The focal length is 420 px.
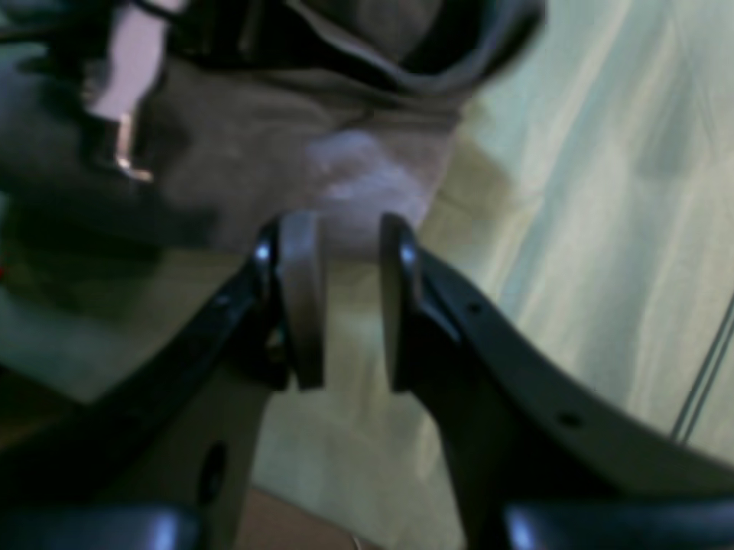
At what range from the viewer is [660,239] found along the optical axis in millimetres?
254

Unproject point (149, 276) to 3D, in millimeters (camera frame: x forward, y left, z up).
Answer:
(204, 108, -1)

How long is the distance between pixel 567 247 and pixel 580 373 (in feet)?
0.231

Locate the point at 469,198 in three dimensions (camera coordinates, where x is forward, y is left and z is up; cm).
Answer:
(23.8, -5.7, 4.3)

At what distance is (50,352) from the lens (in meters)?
0.192

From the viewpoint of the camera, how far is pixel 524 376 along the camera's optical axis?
0.065m

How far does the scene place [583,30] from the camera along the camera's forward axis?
0.268 meters

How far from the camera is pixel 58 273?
0.198 metres

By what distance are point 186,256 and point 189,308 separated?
27 millimetres

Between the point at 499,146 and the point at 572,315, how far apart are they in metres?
0.104

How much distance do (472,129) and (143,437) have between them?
23.7 centimetres

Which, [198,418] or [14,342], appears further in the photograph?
[14,342]

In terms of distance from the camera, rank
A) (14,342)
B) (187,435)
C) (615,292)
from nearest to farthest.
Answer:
(187,435)
(14,342)
(615,292)

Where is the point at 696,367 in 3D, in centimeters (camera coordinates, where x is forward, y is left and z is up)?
(24.4, -18.7, -5.2)

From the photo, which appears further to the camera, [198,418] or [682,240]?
[682,240]

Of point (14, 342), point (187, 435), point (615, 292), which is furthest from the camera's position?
point (615, 292)

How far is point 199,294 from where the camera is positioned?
20.7 centimetres

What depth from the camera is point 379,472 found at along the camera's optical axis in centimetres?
20.7

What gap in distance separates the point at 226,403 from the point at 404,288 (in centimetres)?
4.1

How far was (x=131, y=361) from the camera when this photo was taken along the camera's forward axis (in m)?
0.196

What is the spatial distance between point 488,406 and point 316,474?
161mm

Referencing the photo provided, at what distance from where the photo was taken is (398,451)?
0.211 metres

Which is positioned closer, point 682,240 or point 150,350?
point 150,350
